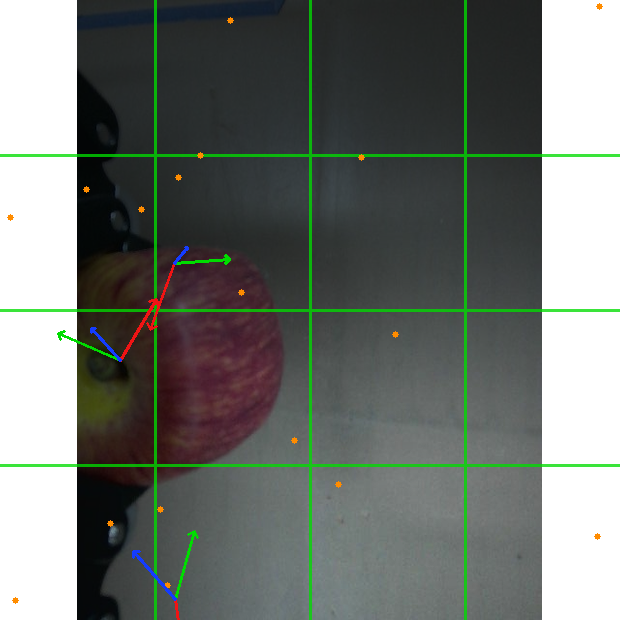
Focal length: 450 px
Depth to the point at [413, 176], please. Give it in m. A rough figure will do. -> 0.22
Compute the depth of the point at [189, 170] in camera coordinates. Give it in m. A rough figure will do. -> 0.25
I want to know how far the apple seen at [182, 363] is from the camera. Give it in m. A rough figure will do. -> 0.10
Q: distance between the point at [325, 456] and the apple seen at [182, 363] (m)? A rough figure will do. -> 0.14
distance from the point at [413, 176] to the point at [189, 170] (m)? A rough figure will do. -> 0.12
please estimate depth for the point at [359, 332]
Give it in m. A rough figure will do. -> 0.23
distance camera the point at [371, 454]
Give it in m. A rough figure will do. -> 0.22
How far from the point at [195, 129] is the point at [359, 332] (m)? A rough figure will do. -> 0.14
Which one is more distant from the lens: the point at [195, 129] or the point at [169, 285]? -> point at [195, 129]
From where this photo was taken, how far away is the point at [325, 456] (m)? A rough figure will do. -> 0.23
